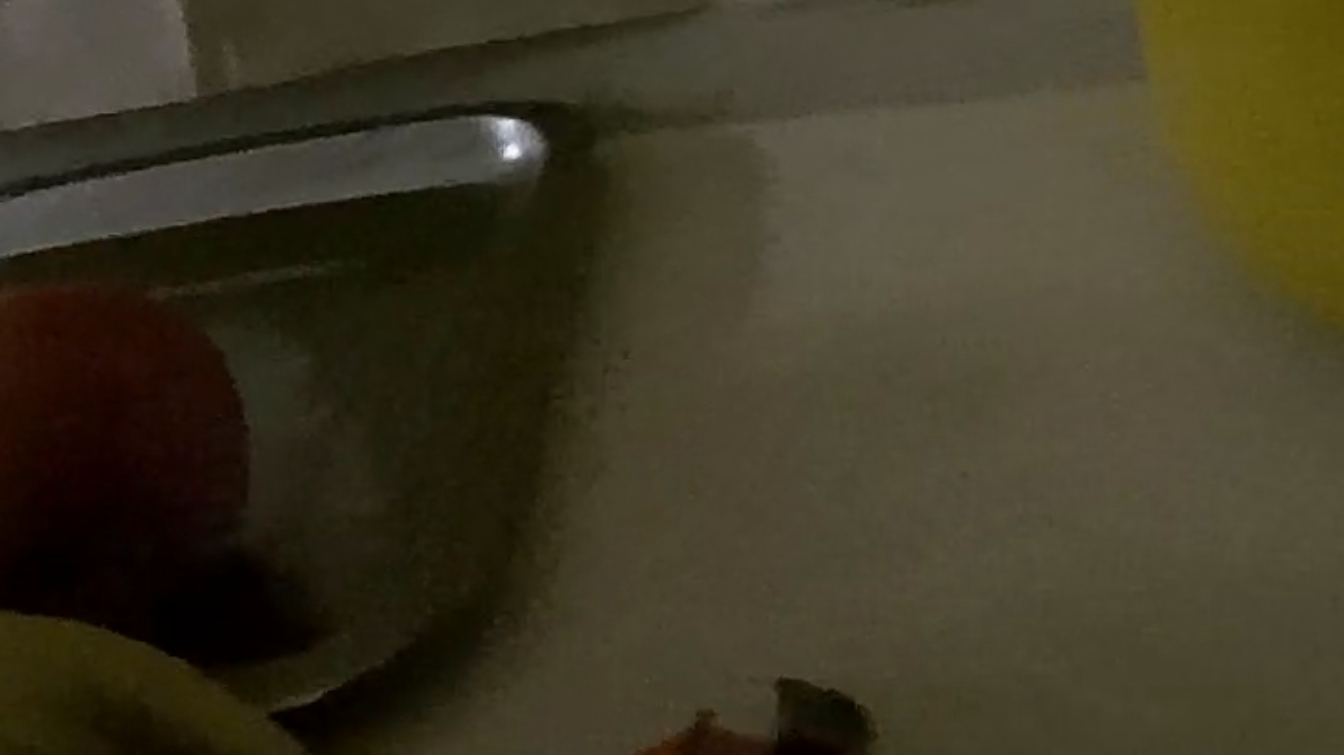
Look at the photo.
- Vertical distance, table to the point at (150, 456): 4.2 cm.
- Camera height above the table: 15.4 cm.
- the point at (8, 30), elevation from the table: 6.9 cm.
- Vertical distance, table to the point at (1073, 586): 0.0 cm.
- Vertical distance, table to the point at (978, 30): 1.5 cm.
